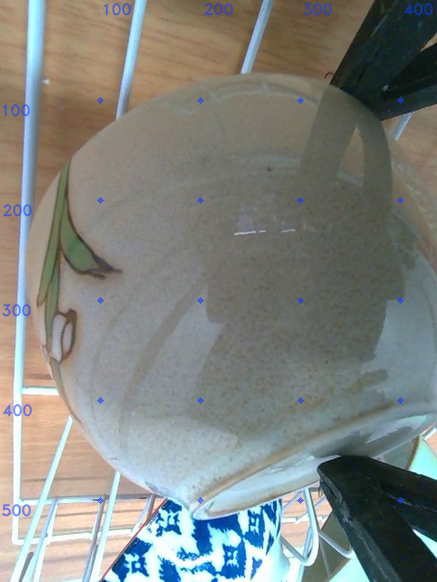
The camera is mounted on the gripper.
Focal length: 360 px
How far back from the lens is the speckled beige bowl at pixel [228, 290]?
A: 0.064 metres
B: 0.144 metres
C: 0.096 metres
A: 0.064 metres
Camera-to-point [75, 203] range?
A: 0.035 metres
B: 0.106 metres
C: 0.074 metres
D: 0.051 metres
C: 0.074 metres
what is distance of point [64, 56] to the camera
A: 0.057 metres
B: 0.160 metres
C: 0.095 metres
C: 0.095 metres
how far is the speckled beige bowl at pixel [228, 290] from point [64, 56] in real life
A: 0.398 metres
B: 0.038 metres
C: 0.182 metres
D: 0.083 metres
D: 0.083 metres
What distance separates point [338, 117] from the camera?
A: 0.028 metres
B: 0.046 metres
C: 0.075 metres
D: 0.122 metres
C: 0.075 metres
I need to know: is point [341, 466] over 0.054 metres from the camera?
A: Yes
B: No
A: Yes
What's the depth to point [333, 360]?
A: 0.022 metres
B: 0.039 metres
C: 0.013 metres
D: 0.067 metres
D: 0.067 metres
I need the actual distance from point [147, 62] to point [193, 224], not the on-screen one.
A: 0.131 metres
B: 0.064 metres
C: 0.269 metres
B: 0.064 metres
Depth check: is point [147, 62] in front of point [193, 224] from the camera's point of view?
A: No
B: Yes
A: No
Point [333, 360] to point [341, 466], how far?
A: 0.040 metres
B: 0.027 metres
A: 0.040 metres
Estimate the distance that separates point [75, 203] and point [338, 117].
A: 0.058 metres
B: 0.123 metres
A: 0.058 metres
